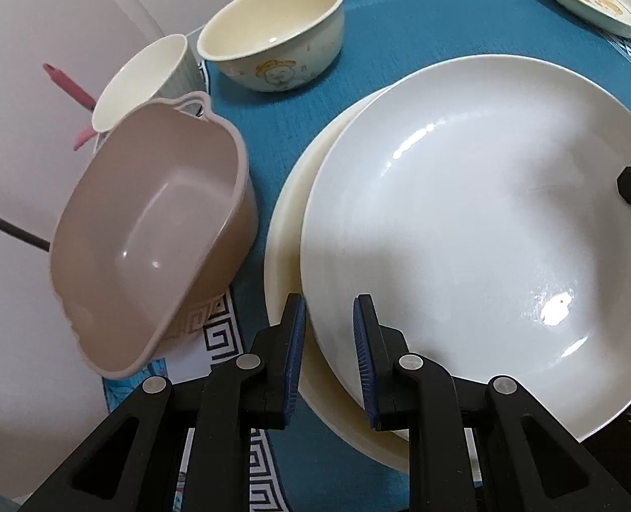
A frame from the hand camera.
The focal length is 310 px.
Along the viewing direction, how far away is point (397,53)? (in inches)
approximately 7.9 in

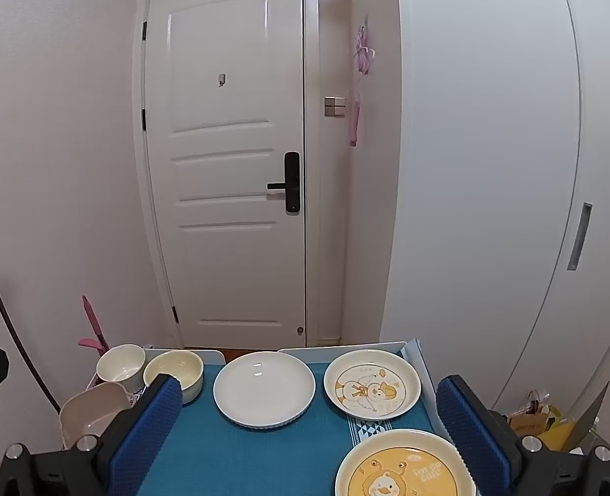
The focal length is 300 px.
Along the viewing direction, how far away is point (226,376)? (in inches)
approximately 18.7 in

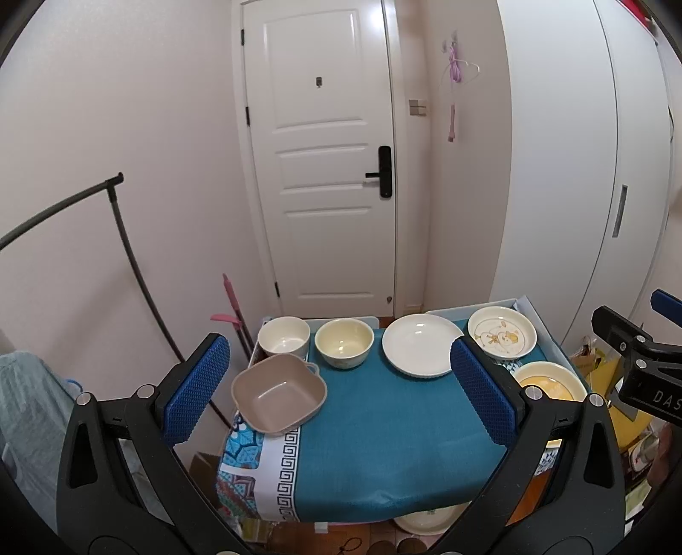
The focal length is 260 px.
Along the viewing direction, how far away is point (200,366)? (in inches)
approximately 3.2 in

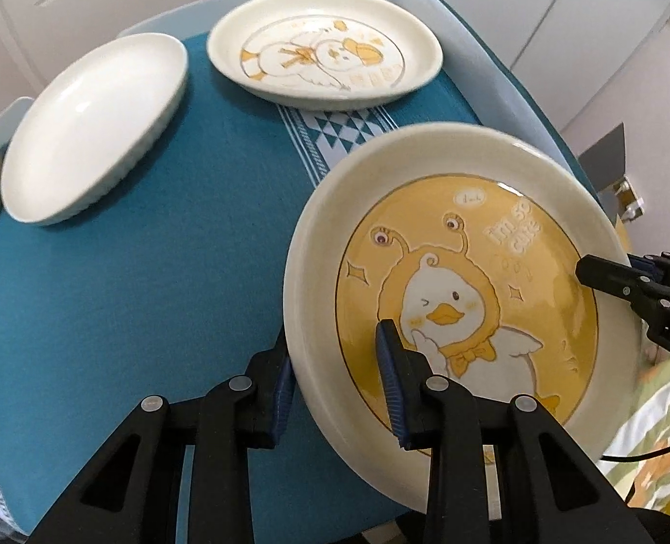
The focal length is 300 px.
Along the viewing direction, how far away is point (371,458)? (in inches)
approximately 3.6 in

